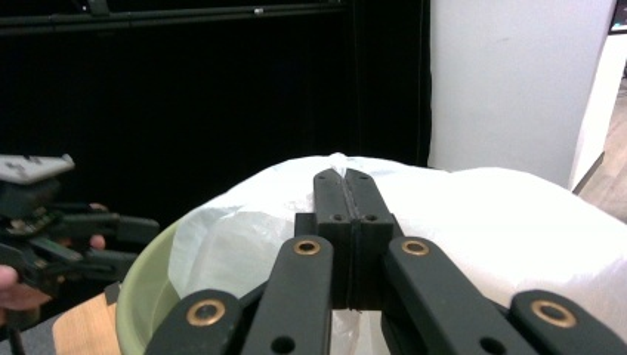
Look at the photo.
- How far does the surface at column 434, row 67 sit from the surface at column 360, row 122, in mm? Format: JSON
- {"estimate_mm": 596}
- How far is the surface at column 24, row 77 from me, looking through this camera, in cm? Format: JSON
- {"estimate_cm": 89.9}
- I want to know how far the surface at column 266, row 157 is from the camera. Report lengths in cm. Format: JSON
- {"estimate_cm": 149.6}
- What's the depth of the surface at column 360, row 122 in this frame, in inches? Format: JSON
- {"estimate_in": 63.0}
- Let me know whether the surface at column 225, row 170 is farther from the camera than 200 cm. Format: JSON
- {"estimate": false}
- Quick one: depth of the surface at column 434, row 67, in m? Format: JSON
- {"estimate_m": 1.799}
